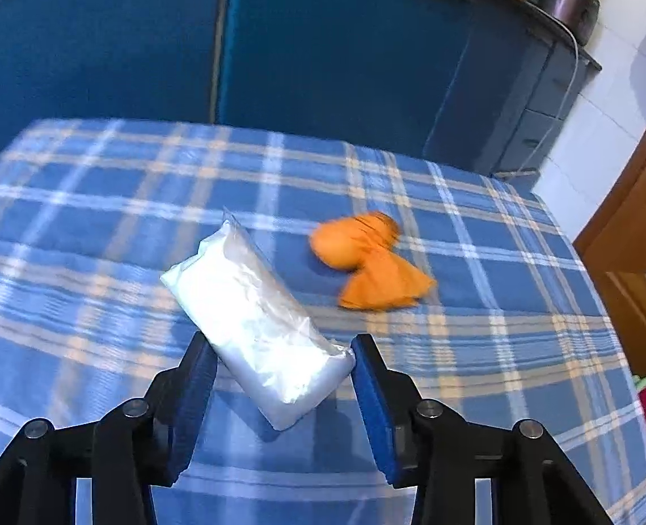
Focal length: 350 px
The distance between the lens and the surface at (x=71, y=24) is 0.251 m.
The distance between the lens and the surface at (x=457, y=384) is 0.173 m.
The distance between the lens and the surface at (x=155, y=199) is 0.211 m.
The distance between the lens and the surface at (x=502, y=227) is 0.286 m.
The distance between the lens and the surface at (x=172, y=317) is 0.161 m.
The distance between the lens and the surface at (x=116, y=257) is 0.175 m.
